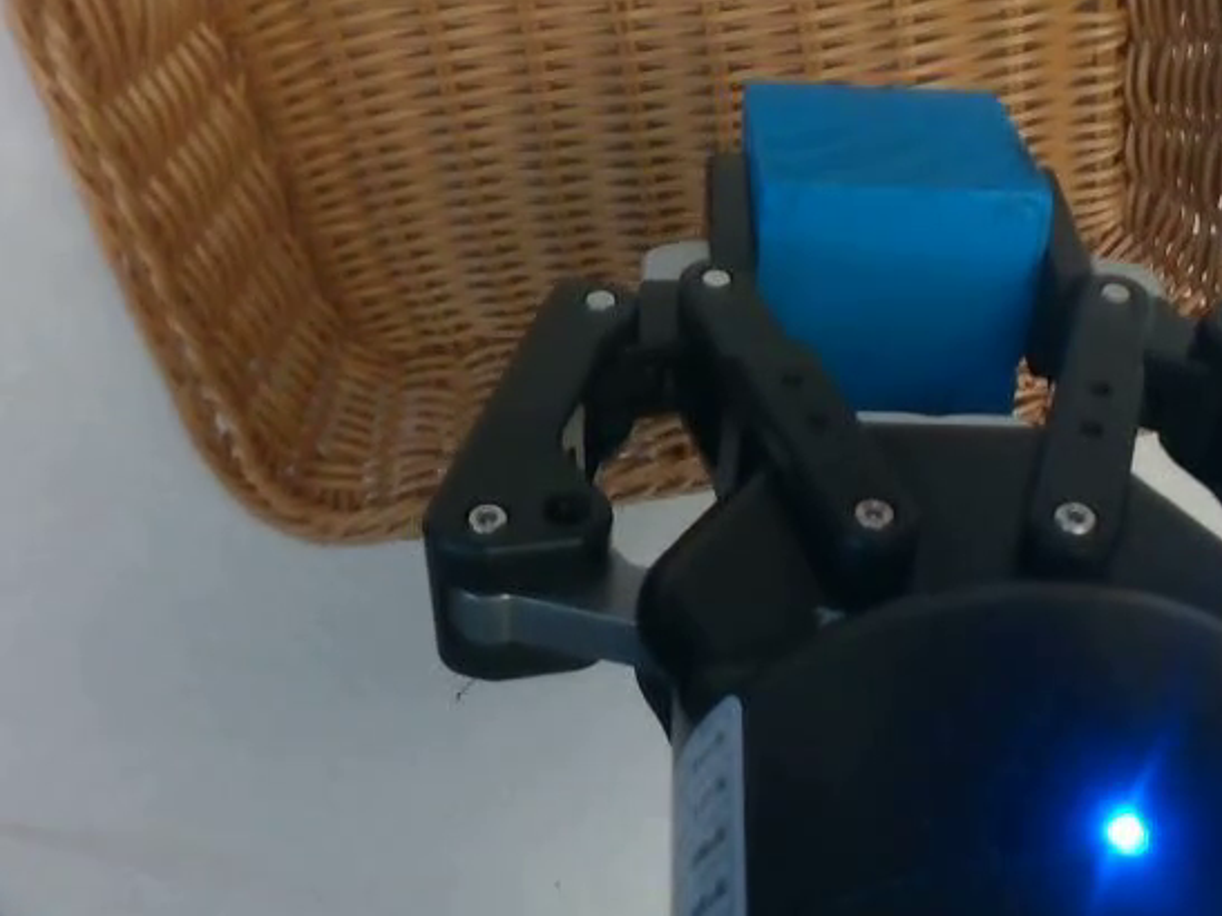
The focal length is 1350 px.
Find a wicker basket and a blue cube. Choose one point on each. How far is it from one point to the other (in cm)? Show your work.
Wicker basket: at (369, 97), depth ~ 37.2 cm
Blue cube: at (901, 199), depth ~ 19.5 cm
Gap in the image plane ~ 13.3 cm
Depth gap = 37.2 - 19.5 = 17.7 cm
Total distance = sqrt(gap in the image plane**2 + depth gap**2) = sqrt(13.3**2 + 17.7**2) = 22.1 cm
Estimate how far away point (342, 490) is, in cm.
39.1
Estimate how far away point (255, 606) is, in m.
0.49
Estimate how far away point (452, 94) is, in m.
0.37
